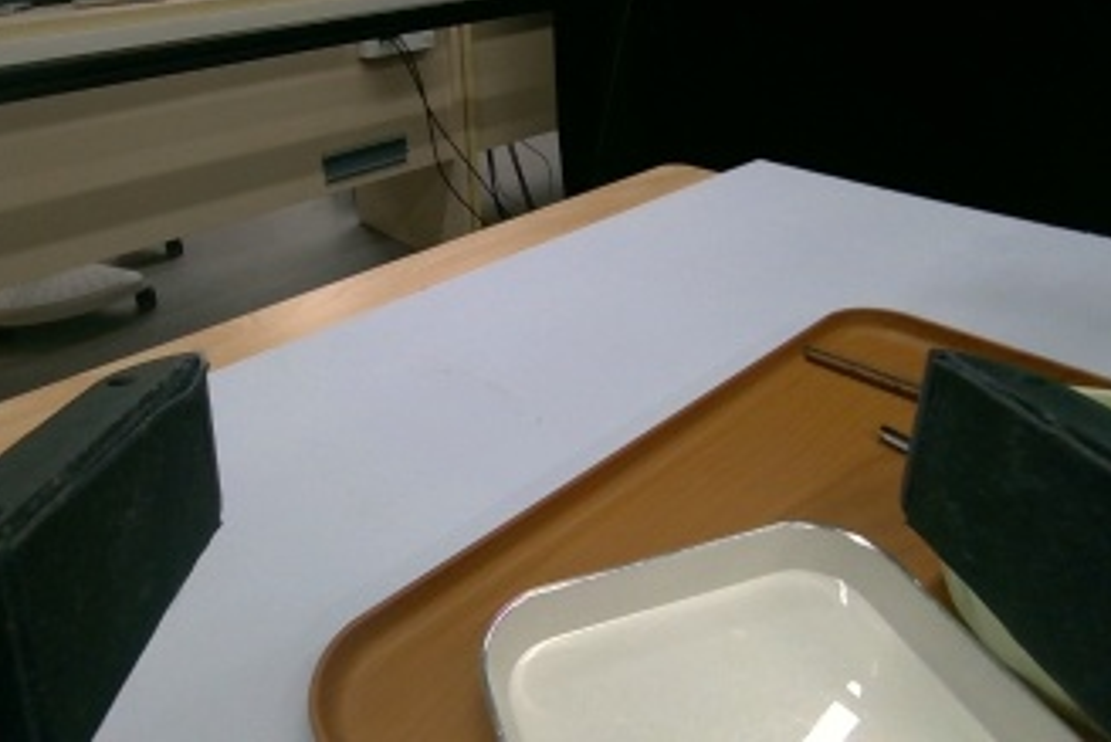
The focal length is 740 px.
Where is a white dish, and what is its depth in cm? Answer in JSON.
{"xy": [763, 635], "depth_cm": 25.3}
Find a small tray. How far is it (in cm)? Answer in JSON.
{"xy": [770, 455], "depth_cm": 33.7}
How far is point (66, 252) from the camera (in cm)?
129.2
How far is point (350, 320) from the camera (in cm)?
47.7
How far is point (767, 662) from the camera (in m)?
0.244
